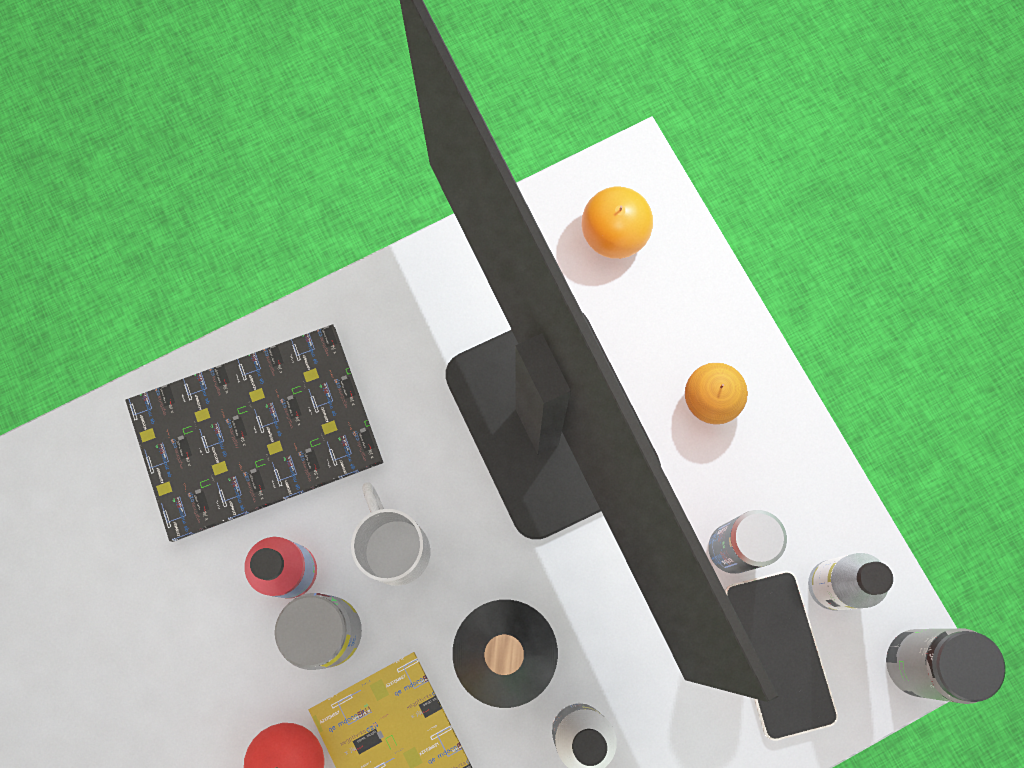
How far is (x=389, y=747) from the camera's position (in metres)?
1.12

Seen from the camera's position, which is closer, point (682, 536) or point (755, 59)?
point (682, 536)

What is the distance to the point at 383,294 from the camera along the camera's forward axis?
4.072 feet

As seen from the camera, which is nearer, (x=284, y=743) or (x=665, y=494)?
(x=665, y=494)

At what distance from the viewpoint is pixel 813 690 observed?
3.734 feet

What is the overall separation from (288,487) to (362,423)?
4.04 inches

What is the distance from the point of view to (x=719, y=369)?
1164 millimetres

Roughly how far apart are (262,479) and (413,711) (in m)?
0.29

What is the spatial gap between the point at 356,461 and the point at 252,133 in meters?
0.98

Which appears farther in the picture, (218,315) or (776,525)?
(218,315)

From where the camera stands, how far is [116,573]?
1.18 m

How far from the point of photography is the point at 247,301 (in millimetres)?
1896

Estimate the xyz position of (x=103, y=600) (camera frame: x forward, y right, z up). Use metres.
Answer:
(1.169, -0.427, -0.226)

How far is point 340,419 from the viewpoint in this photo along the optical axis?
3.928 ft

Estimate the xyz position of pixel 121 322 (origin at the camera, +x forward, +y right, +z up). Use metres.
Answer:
(1.889, -0.660, 0.104)

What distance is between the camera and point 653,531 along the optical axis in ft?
2.81

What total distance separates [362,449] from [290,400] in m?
0.10
